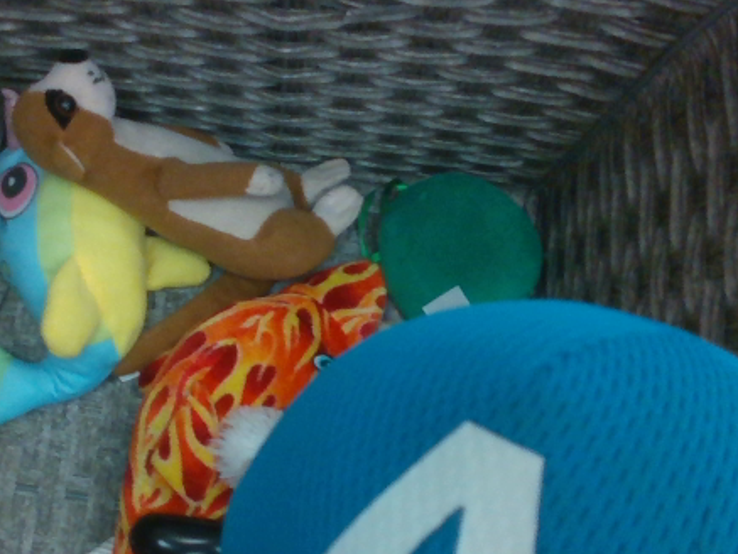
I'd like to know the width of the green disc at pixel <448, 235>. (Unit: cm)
About 10.0 cm.
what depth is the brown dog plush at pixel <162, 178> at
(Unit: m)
About 0.545 m.
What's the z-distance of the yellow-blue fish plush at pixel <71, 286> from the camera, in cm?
About 57.2 cm.
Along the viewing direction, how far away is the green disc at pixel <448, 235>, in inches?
About 23.8 in.
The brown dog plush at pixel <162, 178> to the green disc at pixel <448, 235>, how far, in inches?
About 6.9 in.
